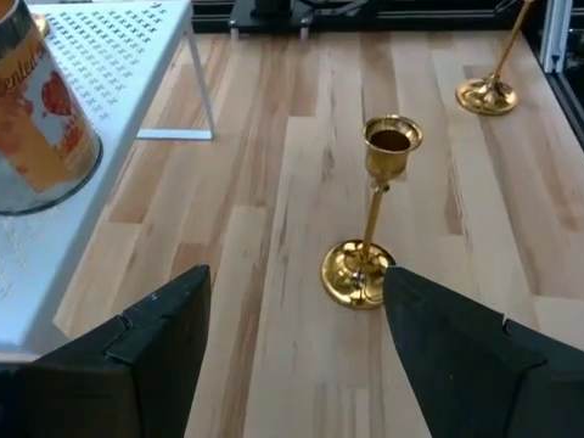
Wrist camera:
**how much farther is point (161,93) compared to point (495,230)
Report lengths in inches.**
~5.8in

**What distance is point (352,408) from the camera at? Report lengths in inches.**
~11.2in

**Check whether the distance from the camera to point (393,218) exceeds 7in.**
Yes

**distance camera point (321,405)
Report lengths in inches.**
~11.3in

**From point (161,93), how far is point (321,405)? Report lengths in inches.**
~17.2in

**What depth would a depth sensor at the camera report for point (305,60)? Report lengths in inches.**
~22.2in

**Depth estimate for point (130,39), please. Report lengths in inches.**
~12.3in

